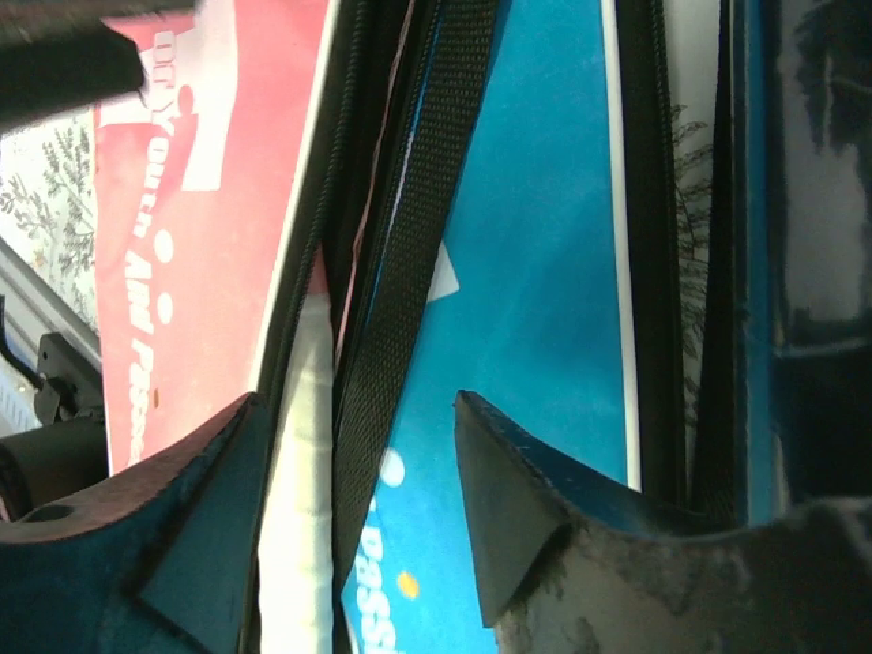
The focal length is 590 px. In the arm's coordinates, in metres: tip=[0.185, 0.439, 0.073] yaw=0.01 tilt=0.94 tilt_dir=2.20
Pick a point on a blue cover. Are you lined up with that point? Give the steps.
Blue cover: pixel (519, 341)
Going straight down, the gripper lands at: (429, 382)
Offset right in the image ≈ 0.027 m
Offset up in the image ≈ 0.015 m
Image right, in the arm's axes = (cos(yaw), sin(yaw)) = (cos(0.01), sin(0.01)) = (1.000, 0.010)
Image up, in the arm's axes = (-sin(yaw), cos(yaw)) = (-0.010, 1.000)
Move = offset right × image right + offset up × image up = 0.027 × (1.000, 0.010) + 0.015 × (-0.010, 1.000) = (0.027, 0.015) m
New position = tip + move = (0.185, 0.439) + (0.027, 0.015) = (0.212, 0.454) m
Distance to move = √(0.027² + 0.015²) = 0.031 m
Lined up (within 0.02 m)? 0.031 ≥ 0.02, so no
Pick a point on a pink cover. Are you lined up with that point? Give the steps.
Pink cover: pixel (198, 139)
Going straight down, the gripper lands at: (429, 382)
Offset right in the image ≈ -0.088 m
Offset up in the image ≈ 0.077 m
Image right, in the arm's axes = (cos(yaw), sin(yaw)) = (cos(0.01), sin(0.01)) = (1.000, 0.010)
Image up, in the arm's axes = (-sin(yaw), cos(yaw)) = (-0.010, 1.000)
Move = offset right × image right + offset up × image up = -0.088 × (1.000, 0.010) + 0.077 × (-0.010, 1.000) = (-0.089, 0.076) m
New position = tip + move = (0.185, 0.439) + (-0.089, 0.076) = (0.096, 0.515) m
Distance to move = √((-0.089)² + 0.076²) = 0.117 m
Lined up (within 0.02 m)? 0.117 ≥ 0.02, so no
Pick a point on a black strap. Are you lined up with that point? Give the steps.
Black strap: pixel (463, 34)
Going straight down, the gripper lands at: (429, 382)
Offset right in the image ≈ 0.011 m
Offset up in the image ≈ 0.094 m
Image right, in the arm's axes = (cos(yaw), sin(yaw)) = (cos(0.01), sin(0.01)) = (1.000, 0.010)
Image up, in the arm's axes = (-sin(yaw), cos(yaw)) = (-0.010, 1.000)
Move = offset right × image right + offset up × image up = 0.011 × (1.000, 0.010) + 0.094 × (-0.010, 1.000) = (0.010, 0.094) m
New position = tip + move = (0.185, 0.439) + (0.010, 0.094) = (0.195, 0.533) m
Distance to move = √(0.010² + 0.094²) = 0.095 m
Lined up (within 0.02 m)? 0.095 ≥ 0.02, so no
